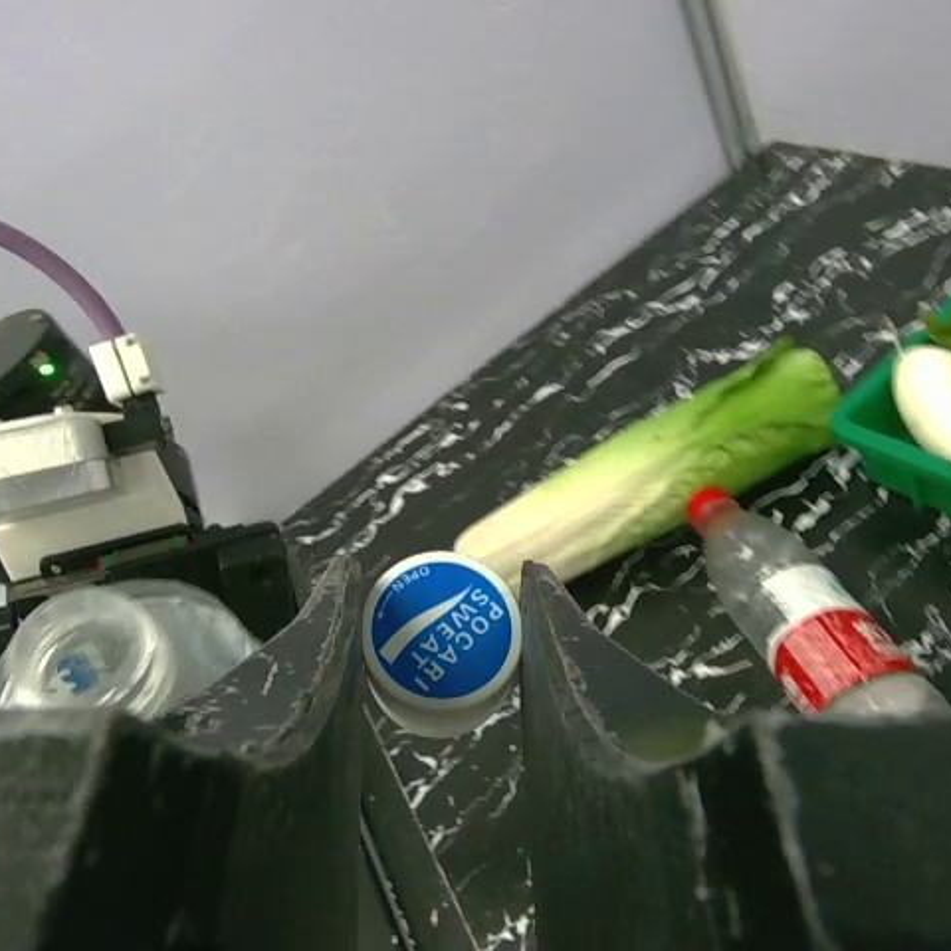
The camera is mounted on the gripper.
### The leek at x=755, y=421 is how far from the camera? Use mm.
525 millimetres

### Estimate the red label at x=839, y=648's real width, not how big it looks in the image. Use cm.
4.2 centimetres

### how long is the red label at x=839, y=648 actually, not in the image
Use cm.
5.8 centimetres

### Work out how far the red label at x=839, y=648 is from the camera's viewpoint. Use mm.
397 millimetres

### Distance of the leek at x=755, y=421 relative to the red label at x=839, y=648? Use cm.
18.1 centimetres

